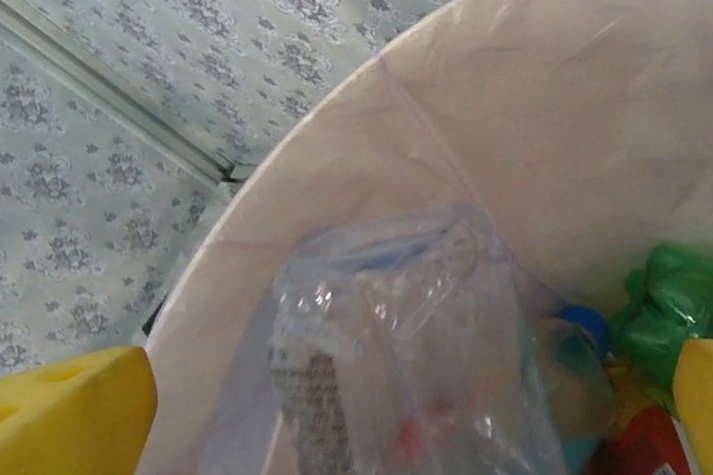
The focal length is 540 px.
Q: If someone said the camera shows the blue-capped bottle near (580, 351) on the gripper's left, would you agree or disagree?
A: disagree
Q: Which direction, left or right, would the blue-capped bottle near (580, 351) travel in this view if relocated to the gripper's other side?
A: left
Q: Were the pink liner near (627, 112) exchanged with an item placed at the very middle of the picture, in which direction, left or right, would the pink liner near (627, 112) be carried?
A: left
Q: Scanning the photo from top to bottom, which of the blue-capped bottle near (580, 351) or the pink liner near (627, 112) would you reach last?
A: the blue-capped bottle
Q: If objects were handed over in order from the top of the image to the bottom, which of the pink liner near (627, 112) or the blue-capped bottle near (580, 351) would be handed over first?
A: the pink liner
